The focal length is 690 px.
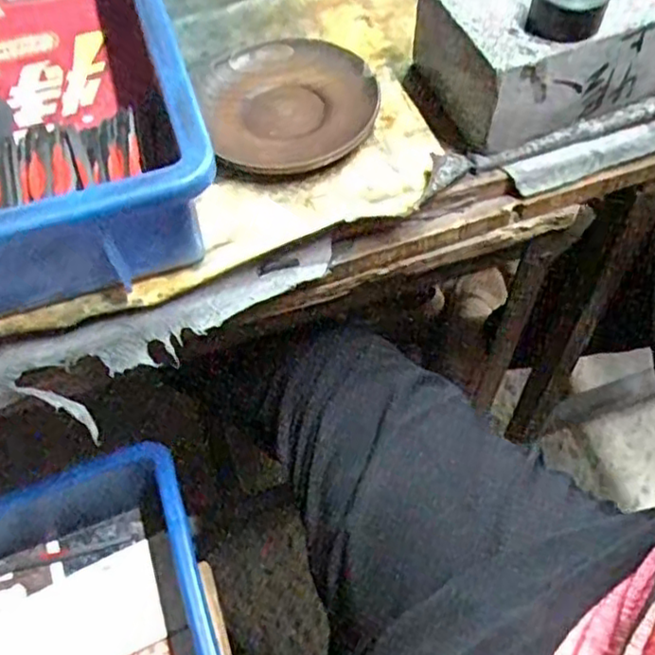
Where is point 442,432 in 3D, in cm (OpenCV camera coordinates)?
(6.9, 6.3, 41.4)

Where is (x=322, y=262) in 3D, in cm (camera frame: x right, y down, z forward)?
(-0.3, -3.6, 38.6)

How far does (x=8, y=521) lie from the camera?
0.51m

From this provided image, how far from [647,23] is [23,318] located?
14.60 inches

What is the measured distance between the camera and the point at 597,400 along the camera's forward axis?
86.7 cm

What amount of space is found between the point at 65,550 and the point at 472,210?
38.6 cm

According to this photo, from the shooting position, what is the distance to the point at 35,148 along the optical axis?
408 mm

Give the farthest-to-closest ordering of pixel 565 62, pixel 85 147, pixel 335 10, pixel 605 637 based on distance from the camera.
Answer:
pixel 335 10
pixel 85 147
pixel 565 62
pixel 605 637

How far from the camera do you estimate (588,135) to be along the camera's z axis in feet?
1.34

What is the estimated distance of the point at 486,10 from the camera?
0.38 meters

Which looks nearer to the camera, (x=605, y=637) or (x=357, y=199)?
(x=605, y=637)

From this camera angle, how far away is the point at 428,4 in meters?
0.40

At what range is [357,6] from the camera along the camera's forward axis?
48.3cm

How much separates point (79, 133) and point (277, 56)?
136mm

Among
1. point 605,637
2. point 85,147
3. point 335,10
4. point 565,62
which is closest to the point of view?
point 605,637

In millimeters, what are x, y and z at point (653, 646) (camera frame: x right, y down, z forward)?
(111, 109, 235)

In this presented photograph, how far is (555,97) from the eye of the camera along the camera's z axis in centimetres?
38.5

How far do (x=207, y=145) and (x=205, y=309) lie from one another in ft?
0.32

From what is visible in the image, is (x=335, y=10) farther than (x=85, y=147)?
Yes

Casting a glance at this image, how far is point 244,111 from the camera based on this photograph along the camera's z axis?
0.44m

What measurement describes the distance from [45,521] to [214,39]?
371 millimetres

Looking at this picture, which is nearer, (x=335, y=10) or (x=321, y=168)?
(x=321, y=168)

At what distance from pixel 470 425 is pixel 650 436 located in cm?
58.2
